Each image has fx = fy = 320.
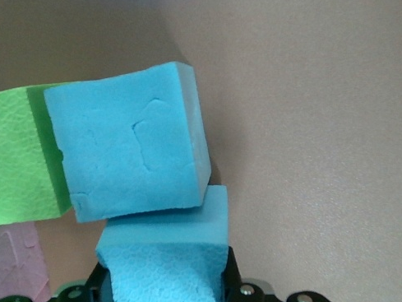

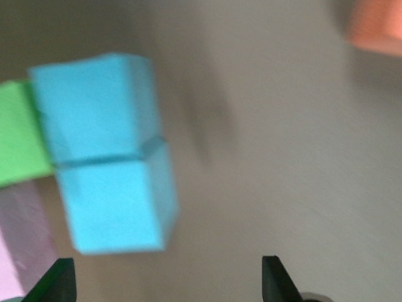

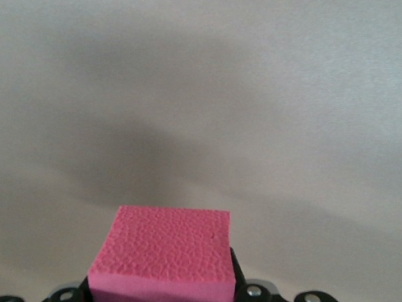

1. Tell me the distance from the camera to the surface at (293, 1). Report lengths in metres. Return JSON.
{"answer_m": 0.224}
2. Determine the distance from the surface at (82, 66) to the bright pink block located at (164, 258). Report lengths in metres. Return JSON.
{"answer_m": 0.190}
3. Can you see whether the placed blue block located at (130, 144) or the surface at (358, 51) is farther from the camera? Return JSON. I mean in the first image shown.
{"answer": "surface at (358, 51)"}
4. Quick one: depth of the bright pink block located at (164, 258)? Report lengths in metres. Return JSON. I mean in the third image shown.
{"answer_m": 0.127}
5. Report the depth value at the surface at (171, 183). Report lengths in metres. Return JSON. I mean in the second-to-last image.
{"answer_m": 0.259}
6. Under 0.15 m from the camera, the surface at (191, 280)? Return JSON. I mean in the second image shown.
{"answer": false}
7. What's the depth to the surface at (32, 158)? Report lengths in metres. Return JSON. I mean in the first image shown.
{"answer_m": 0.136}
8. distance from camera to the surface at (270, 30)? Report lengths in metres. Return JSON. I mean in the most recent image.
{"answer_m": 0.231}
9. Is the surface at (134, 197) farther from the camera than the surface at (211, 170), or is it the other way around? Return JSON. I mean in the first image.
{"answer": "surface at (211, 170)"}
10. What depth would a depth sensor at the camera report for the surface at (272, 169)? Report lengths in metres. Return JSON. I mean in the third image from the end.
{"answer_m": 0.192}
